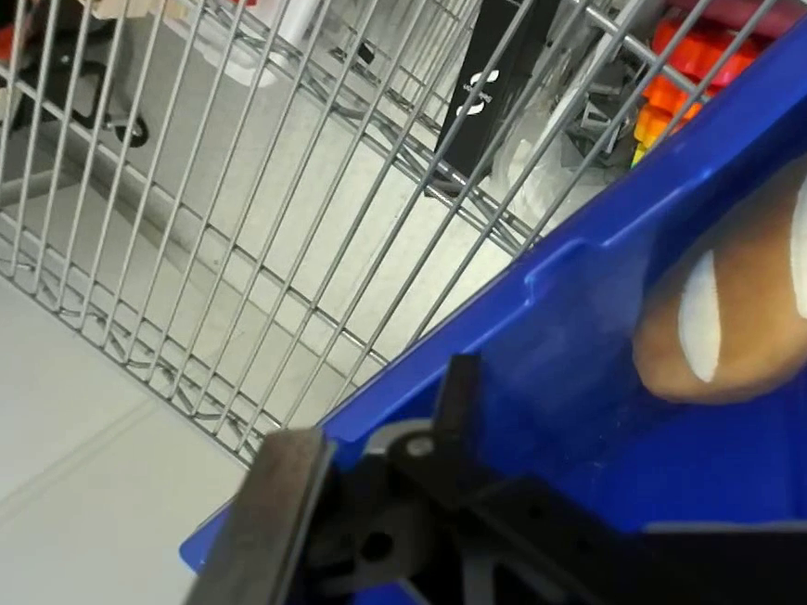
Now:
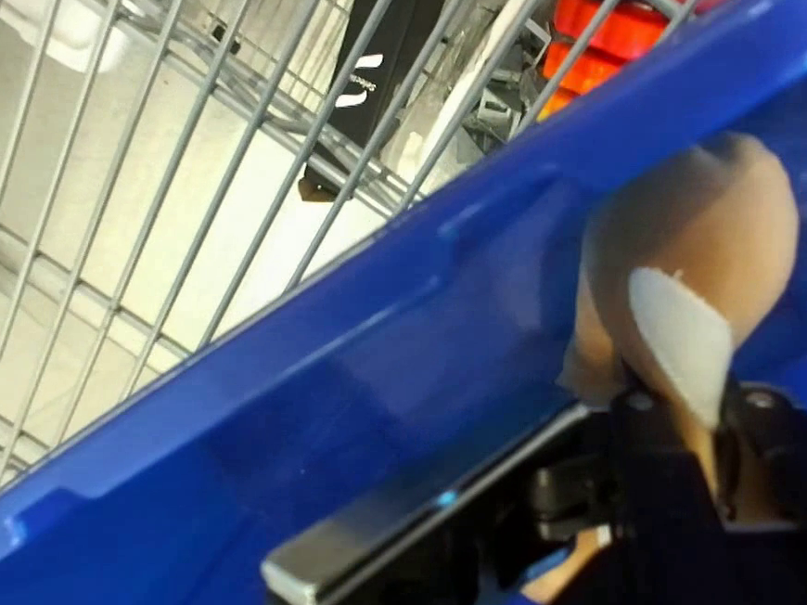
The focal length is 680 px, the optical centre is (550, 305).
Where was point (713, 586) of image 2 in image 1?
on the gripper
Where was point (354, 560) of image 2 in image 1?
on the gripper
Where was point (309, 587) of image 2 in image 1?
on the gripper
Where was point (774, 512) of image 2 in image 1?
on the gripper
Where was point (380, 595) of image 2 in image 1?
on the gripper
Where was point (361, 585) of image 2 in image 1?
on the gripper
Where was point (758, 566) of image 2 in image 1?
on the gripper
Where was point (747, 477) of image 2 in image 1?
on the gripper
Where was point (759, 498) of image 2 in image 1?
on the gripper
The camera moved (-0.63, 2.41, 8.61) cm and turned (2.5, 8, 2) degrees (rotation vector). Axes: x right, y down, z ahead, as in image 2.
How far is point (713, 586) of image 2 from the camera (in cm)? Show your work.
Match in image 1: it moves with the camera, so can't triangulate
Depth ≈ 7.4 cm
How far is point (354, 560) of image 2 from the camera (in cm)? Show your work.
Match in image 1: it moves with the camera, so can't triangulate
Depth ≈ 8.8 cm
